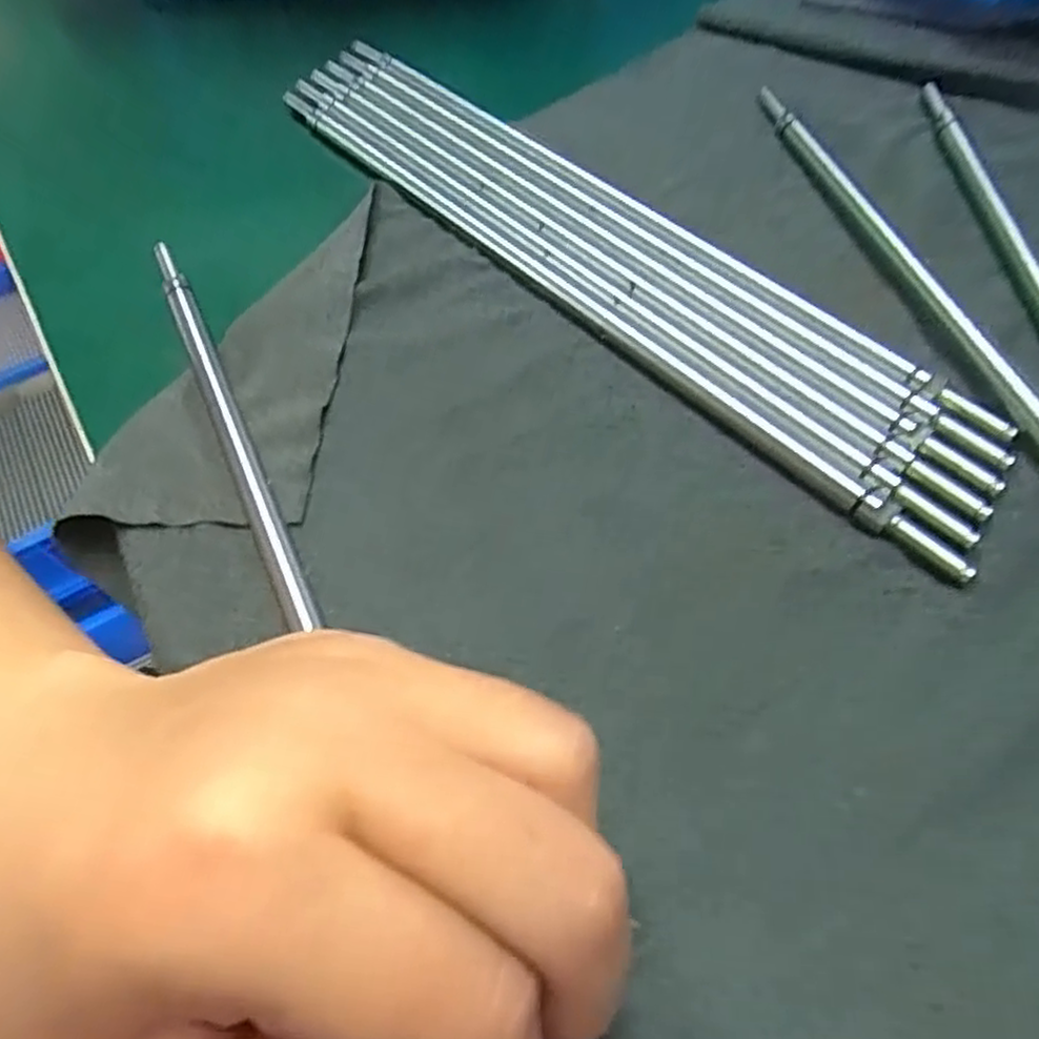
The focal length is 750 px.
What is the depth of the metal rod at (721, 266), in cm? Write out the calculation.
Opposite edges: (349, 47), (1038, 410)
True size ≈ 24.3 cm
Apparent size = √((1038 - 349)² + (410 - 47)²) = 779 px
Distance from the camera = focal length · true size / apparent size = 750 · 24.3 / 779 = 23.4 cm
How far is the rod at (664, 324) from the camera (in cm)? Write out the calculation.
Opposite edges: (301, 78), (989, 515)
True size ≈ 24.0 cm
Apparent size = √((989 - 301)² + (515 - 78)²) = 815 px
Distance from the camera = focal length · true size / apparent size = 750 · 24.0 / 815 = 22.1 cm
